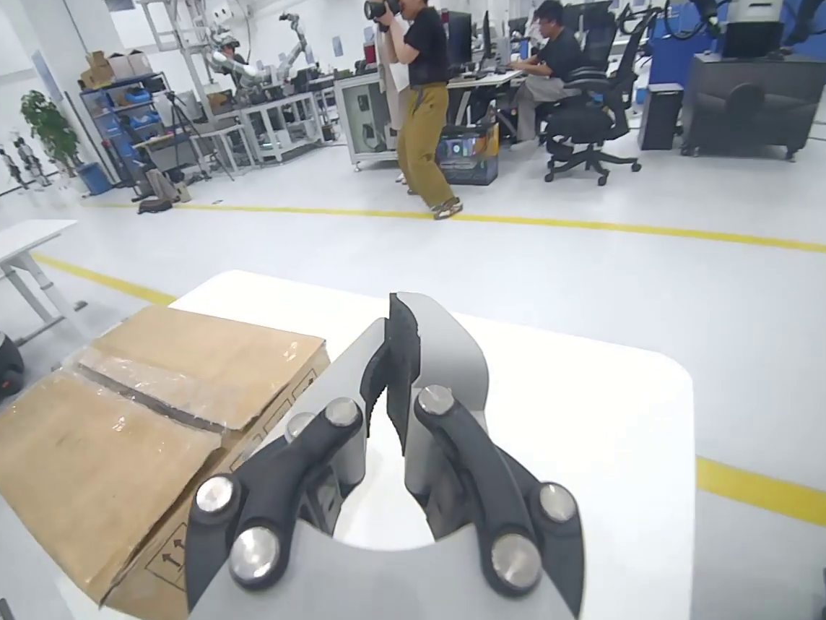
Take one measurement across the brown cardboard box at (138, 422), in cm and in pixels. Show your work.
True span ≈ 26.6 cm
Edges: (59, 565), (199, 315)
Apparent span = √((199 − 59)² + (565 − 315)²) = 287 px
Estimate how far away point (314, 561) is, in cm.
5.6
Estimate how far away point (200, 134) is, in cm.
429.0
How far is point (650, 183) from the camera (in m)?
2.365
